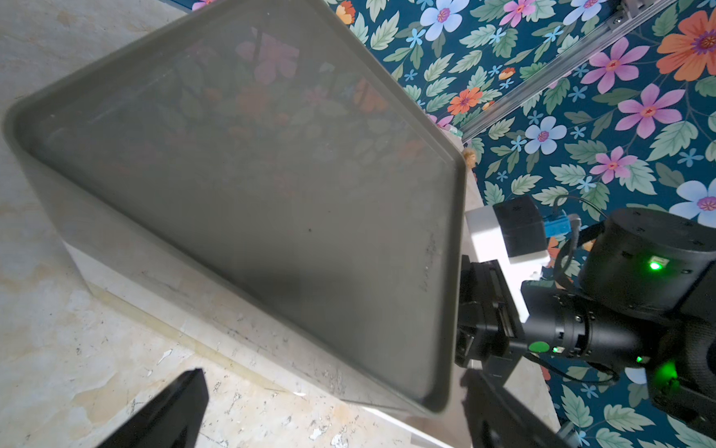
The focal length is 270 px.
Query: Now determine: the point at column 660, row 332 or the point at column 164, row 404, which is farther from the camera?
Result: The point at column 660, row 332
Query: Now determine: the point at column 511, row 153 or the point at column 551, row 342, which is farther from the camera?
Result: The point at column 511, row 153
Query: what is distance of the point at column 285, row 148 to the camera
Result: 13.9 cm
